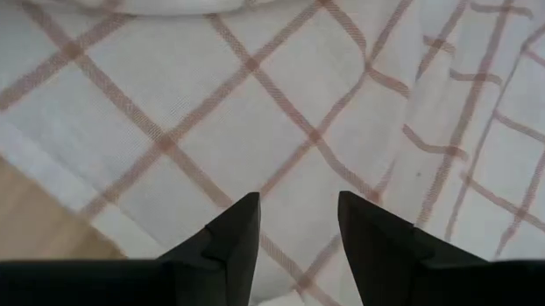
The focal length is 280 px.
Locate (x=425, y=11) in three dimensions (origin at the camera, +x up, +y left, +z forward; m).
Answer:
(0.108, -0.117, 0.215)

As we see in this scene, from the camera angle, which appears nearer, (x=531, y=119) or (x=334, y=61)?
(x=334, y=61)

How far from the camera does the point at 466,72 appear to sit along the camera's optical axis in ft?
0.758

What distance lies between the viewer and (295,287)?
176 millimetres

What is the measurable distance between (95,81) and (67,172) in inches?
1.80

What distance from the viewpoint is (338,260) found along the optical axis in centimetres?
18.7

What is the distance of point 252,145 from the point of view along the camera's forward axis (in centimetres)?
16.6

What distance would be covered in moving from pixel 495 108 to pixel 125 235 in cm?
29.8

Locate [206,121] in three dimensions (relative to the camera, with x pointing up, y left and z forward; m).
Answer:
(0.017, 0.036, 0.157)

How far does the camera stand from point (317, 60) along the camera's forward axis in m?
0.182

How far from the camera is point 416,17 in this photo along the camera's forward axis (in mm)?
211

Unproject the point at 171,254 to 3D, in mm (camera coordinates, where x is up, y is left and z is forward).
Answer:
(-22, 22, 60)

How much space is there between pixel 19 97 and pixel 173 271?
144 mm

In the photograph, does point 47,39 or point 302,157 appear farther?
point 302,157

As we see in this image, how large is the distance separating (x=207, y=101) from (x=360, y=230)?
0.357ft

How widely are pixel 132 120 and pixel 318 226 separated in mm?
125

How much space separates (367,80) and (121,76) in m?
0.151

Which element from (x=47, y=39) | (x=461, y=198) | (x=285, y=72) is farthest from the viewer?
(x=461, y=198)

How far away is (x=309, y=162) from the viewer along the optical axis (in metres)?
0.179

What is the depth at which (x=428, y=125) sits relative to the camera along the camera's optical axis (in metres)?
0.216

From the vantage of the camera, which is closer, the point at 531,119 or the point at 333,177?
the point at 333,177

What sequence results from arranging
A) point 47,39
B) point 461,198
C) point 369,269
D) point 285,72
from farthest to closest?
point 461,198, point 285,72, point 47,39, point 369,269

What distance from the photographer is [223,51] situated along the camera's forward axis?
0.161 meters
